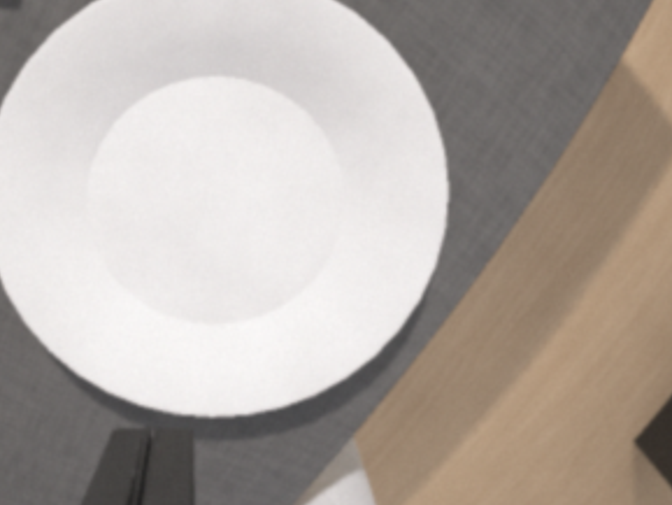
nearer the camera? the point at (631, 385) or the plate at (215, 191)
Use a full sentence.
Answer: Of the two, the point at (631, 385) and the plate at (215, 191), the one nearest the camera is the plate at (215, 191).
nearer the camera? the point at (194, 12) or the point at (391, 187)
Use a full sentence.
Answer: Of the two, the point at (194, 12) and the point at (391, 187), the one nearest the camera is the point at (194, 12).
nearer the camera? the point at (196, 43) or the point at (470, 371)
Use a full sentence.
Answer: Of the two, the point at (196, 43) and the point at (470, 371), the one nearest the camera is the point at (196, 43).
